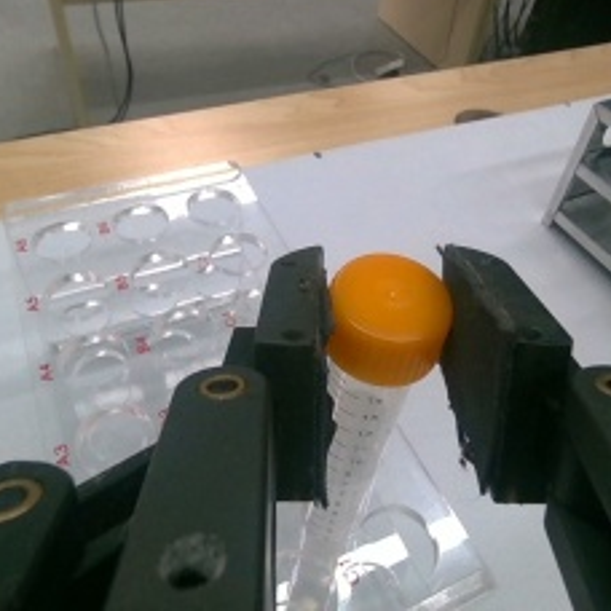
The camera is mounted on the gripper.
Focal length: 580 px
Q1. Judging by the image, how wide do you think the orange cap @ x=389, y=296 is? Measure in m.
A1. Best guess: 0.017 m.

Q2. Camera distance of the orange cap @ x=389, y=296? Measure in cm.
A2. Maybe 8.6 cm.

